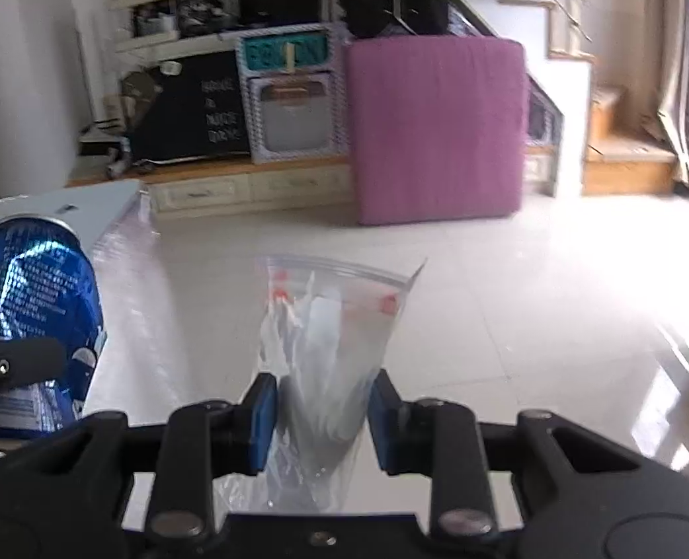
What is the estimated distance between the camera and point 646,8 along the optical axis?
195.6 cm

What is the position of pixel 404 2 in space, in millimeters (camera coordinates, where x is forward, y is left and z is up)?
(1674, -238, 1057)

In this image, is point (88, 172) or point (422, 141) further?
point (88, 172)

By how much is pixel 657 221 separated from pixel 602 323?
3.072ft

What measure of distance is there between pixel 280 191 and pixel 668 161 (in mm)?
1939

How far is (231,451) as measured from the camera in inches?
3.84

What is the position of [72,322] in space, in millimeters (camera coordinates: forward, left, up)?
(202, 125, -21)

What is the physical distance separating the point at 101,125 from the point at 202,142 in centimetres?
73.9

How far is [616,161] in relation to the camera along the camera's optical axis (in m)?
2.066

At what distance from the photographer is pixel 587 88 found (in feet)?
6.214

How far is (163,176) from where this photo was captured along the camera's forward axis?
213.0cm

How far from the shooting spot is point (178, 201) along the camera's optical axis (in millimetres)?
2199

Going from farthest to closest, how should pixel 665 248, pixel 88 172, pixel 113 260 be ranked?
pixel 88 172 > pixel 665 248 > pixel 113 260

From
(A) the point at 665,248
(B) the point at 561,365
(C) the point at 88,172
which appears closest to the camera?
(B) the point at 561,365

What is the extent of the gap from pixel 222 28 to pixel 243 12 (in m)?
0.261

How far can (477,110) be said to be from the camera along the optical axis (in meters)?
1.779

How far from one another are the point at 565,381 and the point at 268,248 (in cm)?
122.8

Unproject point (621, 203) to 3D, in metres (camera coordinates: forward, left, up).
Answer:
(2.140, -1.366, 0.364)

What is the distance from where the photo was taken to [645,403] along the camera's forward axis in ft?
3.719

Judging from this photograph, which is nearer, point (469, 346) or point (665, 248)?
point (469, 346)

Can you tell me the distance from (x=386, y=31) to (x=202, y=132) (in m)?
0.920

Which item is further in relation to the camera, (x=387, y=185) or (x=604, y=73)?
(x=604, y=73)

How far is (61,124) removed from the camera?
208.8cm
